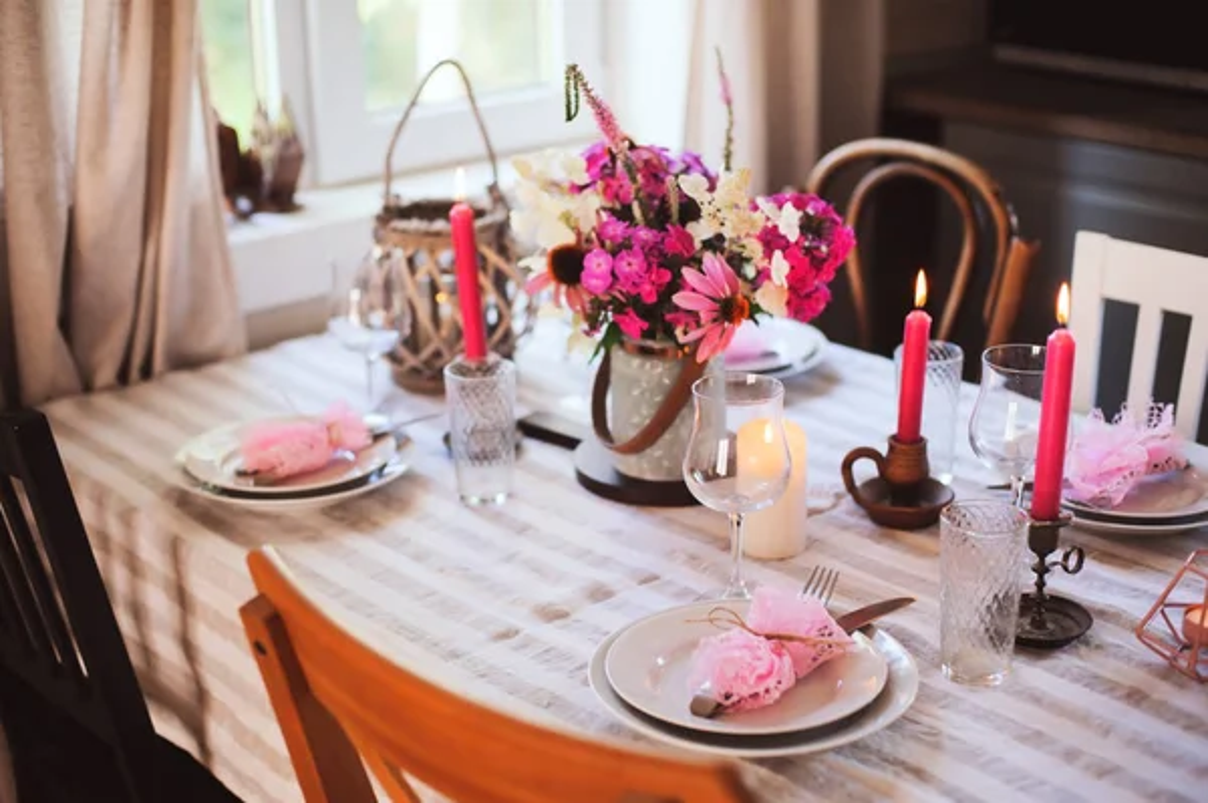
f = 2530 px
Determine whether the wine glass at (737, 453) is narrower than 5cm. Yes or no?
No
